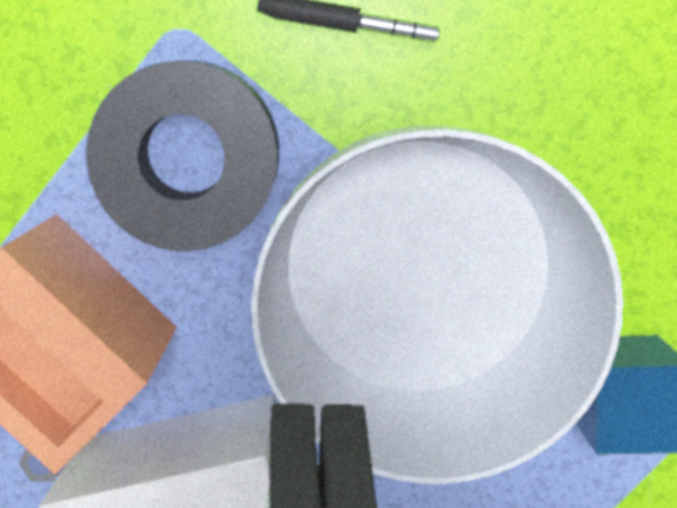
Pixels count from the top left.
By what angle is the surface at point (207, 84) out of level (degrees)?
0

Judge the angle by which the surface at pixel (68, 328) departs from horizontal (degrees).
0

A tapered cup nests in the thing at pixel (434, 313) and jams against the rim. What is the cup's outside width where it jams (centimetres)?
11.5

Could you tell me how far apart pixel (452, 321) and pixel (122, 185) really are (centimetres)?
13.7

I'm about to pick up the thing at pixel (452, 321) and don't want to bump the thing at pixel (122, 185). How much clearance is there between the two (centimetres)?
0.8

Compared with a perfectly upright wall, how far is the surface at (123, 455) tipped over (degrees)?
0

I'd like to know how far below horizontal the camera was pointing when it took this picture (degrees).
76

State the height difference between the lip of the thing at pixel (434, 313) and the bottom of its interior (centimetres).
5.4

